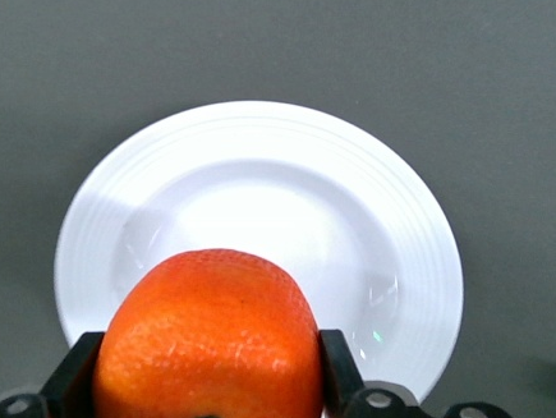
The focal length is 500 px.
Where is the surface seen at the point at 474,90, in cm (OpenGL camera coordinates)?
(10.4, 6.3, -26.7)

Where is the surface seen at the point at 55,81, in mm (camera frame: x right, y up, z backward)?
(-126, 73, -270)

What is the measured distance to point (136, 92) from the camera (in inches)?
10.69

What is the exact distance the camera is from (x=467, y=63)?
0.263m

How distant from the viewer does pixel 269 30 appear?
26.0 centimetres

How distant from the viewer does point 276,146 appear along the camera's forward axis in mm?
251

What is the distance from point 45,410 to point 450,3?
0.824 feet

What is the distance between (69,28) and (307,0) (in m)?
0.130

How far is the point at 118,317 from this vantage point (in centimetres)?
13.6

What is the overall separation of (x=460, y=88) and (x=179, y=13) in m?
0.155

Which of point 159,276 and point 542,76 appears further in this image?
point 542,76

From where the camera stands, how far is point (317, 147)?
25.0 centimetres

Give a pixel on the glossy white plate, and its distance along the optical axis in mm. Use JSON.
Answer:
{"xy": [254, 180], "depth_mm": 271}

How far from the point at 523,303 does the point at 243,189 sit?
180 millimetres

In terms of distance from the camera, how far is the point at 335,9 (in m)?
0.256

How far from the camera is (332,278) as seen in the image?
29.1cm

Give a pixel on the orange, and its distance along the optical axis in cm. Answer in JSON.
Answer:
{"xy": [208, 367], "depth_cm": 12.1}

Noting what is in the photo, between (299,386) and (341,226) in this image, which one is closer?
(299,386)

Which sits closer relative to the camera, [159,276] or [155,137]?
[159,276]
